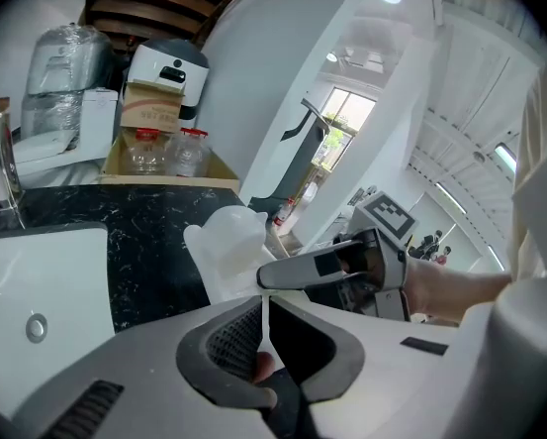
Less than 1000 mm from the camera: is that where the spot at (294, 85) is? Yes.
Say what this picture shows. It shows a wide-angle view past a gripper's jaws towards a pale object beside a dark countertop, with a sink on the left and a bright room behind.
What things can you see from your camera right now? I can see gripper jaws, a white sink, a dark speckled countertop, a cardboard box with red-lidded clear jars, plastic-wrapped items, a window and a person's arm.
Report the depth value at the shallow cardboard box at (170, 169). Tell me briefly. Looks like 698 mm.
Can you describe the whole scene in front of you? The view looks past dark gripper jaws at a dark speckled counter with a white sink on the left and a pale object just beyond the jaws. At the back of the counter are a cardboard box holding clear jars with red lids, and some plastic-wrapped items. To the right, a person's arm reaches in, and a bright room with a window and a white ceiling lies behind.
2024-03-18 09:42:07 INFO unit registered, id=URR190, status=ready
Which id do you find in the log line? The id is URR190.
